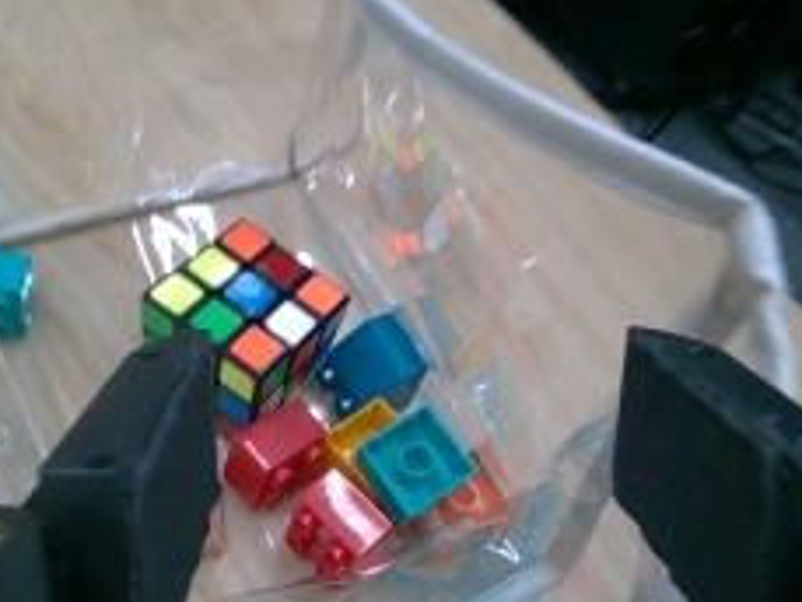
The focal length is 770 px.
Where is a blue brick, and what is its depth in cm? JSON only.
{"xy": [418, 463], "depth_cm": 27.9}
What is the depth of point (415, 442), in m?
0.28
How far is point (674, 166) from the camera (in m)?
0.14
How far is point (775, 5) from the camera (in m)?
1.74
